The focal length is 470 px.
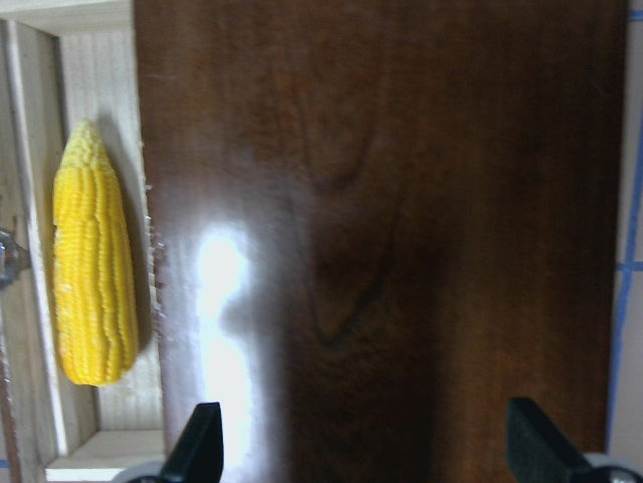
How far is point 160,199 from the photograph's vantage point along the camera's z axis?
263 mm

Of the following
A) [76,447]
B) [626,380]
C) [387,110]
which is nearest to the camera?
[387,110]

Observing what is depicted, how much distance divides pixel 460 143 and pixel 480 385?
0.139m

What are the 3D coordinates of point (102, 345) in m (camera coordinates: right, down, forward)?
(-0.154, 0.071, 0.324)

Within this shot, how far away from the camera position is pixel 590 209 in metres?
0.256

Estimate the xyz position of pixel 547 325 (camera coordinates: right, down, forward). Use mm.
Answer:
(127, 47, 265)

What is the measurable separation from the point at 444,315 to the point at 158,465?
0.790 feet

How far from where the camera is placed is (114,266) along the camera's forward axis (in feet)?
1.065

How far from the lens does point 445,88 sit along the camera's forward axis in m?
0.253

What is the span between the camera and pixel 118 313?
32.9 cm

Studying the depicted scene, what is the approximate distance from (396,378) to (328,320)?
53 mm

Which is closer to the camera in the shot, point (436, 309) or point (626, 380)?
point (436, 309)

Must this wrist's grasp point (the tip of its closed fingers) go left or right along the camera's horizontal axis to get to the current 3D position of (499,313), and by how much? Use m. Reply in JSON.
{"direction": "right", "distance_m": 0.088}

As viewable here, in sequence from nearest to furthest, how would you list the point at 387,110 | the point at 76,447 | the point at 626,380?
1. the point at 387,110
2. the point at 76,447
3. the point at 626,380

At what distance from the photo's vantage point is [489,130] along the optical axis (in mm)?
254

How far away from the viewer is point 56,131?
1.135 feet

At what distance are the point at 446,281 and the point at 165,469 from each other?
19.0cm

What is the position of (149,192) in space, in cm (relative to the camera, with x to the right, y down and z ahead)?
(-9.8, -2.9, 26.2)

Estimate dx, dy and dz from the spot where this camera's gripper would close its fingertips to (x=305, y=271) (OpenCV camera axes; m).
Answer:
(-0.023, -0.042, 0.106)

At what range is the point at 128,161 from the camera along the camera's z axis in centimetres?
35.2

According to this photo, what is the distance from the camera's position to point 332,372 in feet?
0.894

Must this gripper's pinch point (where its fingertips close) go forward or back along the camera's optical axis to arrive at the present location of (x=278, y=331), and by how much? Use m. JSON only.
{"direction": "forward", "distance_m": 0.110}

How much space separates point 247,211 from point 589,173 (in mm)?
189

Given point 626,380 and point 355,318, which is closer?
point 355,318

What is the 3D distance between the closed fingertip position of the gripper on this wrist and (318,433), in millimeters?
130

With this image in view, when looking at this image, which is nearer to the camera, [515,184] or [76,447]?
[515,184]

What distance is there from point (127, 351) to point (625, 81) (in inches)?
14.00
